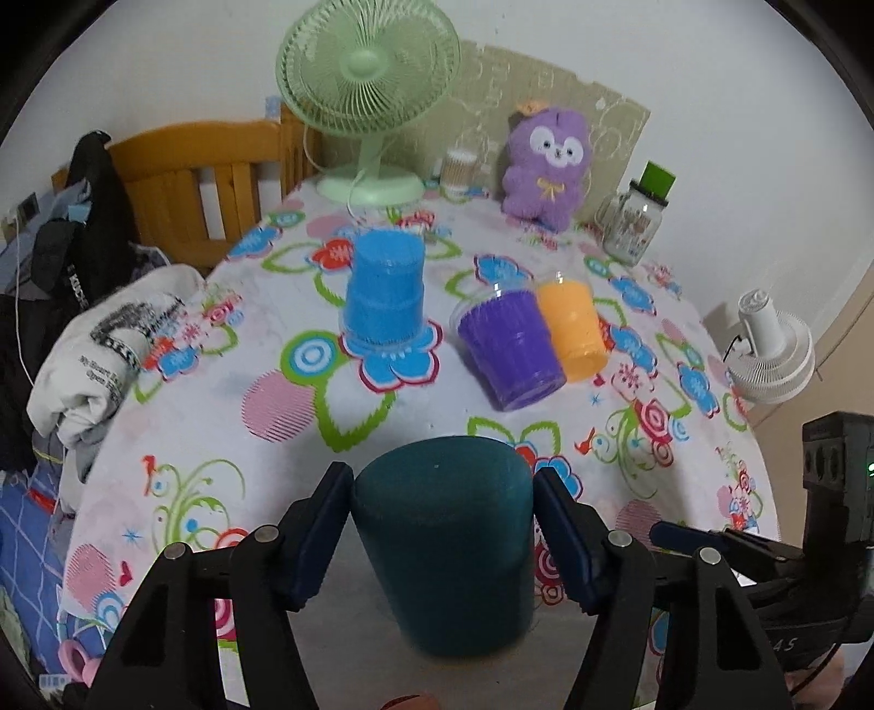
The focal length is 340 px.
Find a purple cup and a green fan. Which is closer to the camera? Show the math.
Purple cup: at (508, 347), depth ≈ 23.1 cm
Green fan: at (366, 98), depth ≈ 28.0 cm
Depths: 23.1 < 28.0
Answer: purple cup
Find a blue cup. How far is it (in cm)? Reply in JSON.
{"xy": [385, 294], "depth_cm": 23.6}
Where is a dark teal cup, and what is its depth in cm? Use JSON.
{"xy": [446, 540], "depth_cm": 8.9}
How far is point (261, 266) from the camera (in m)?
0.31
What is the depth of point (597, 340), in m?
0.26
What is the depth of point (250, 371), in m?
0.23
